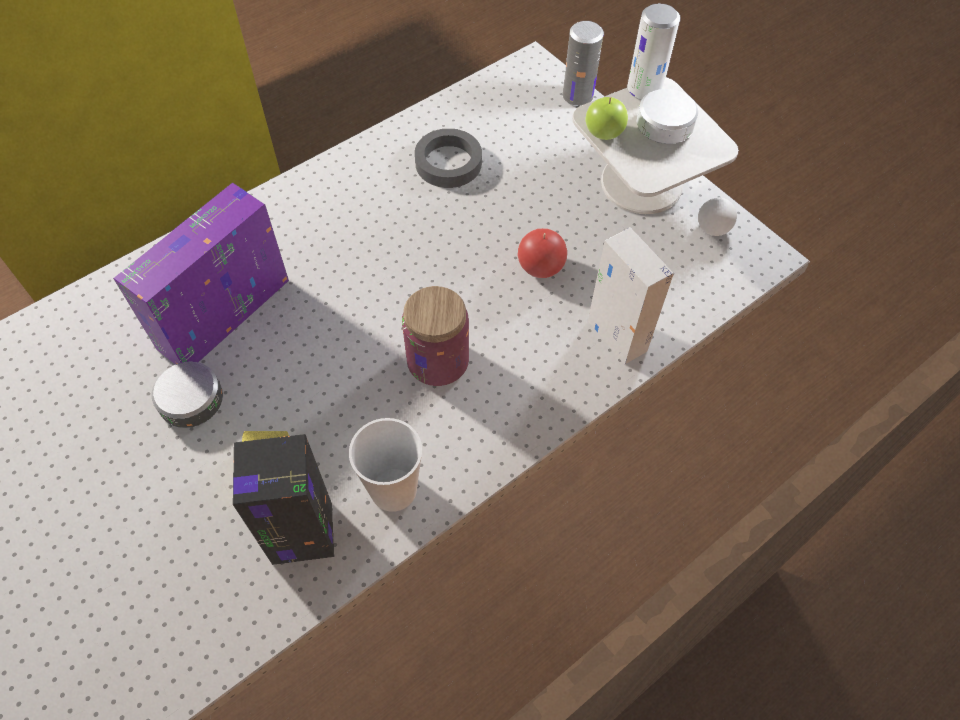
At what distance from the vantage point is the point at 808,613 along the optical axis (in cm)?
181.2

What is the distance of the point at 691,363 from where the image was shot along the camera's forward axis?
2.142m

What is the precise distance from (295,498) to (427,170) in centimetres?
64.4

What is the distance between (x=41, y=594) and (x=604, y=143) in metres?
0.945

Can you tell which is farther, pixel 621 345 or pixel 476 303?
pixel 476 303

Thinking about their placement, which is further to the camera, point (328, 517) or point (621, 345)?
point (621, 345)

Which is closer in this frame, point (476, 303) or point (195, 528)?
point (195, 528)

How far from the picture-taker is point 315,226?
50.00 inches

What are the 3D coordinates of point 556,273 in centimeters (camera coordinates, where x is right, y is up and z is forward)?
(11.1, 12.5, 120.1)

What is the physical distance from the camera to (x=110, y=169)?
2.026 metres

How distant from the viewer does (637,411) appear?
2.068m

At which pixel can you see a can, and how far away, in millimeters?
(667, 116), 1195 millimeters

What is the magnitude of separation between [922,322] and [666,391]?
740 mm

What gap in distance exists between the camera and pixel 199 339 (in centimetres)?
111.5

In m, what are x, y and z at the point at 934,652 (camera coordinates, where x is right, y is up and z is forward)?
(0.969, -0.624, 1.771)

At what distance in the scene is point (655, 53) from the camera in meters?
1.185

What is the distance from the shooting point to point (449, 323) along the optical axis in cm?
103.1

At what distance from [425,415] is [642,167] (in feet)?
1.549
